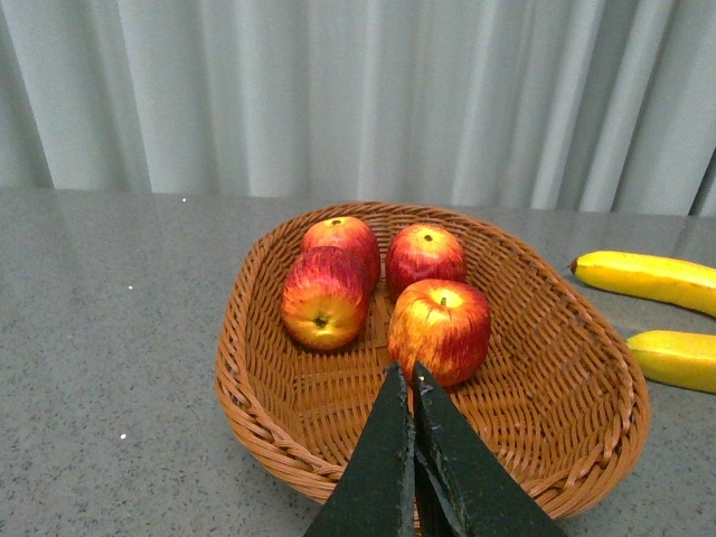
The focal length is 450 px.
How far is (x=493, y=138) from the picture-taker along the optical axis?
0.637 meters

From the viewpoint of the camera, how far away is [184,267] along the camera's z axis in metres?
0.468

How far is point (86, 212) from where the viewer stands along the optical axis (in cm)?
59.9

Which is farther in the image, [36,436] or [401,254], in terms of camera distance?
[401,254]

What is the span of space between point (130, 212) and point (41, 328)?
27.3 centimetres

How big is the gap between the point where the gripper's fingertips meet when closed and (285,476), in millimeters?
104

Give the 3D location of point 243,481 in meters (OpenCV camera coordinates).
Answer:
(-0.064, 0.116, 0.250)

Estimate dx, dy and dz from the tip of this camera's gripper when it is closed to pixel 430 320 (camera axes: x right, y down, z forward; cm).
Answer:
(3.6, 0.6, 17.3)

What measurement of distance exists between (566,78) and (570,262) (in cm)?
25.9

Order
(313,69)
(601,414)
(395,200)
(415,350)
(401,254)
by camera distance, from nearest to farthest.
(601,414) → (415,350) → (401,254) → (313,69) → (395,200)

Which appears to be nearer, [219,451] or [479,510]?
[479,510]

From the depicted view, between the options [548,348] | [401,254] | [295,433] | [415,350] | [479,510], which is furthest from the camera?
[401,254]

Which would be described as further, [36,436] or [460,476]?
[36,436]

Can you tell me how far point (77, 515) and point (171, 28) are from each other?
22.55 inches

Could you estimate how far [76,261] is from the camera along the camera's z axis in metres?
0.474

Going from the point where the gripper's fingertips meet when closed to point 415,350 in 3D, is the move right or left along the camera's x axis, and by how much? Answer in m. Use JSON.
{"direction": "right", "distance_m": 0.027}

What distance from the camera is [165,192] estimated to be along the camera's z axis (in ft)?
2.210

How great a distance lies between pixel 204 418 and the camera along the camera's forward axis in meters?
0.290

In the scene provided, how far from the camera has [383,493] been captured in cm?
6.2

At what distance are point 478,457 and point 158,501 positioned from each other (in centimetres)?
23.0

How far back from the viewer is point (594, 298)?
1.464 ft

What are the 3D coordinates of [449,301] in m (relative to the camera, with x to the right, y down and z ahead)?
(0.059, 0.017, 0.290)

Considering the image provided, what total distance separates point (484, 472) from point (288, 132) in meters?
0.629

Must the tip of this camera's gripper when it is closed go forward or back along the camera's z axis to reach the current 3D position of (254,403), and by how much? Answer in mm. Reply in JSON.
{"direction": "forward", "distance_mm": 110}

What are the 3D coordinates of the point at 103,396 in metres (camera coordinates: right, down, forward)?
(-0.175, 0.083, 0.304)

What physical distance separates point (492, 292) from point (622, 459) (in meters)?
0.213

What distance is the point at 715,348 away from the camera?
326 millimetres
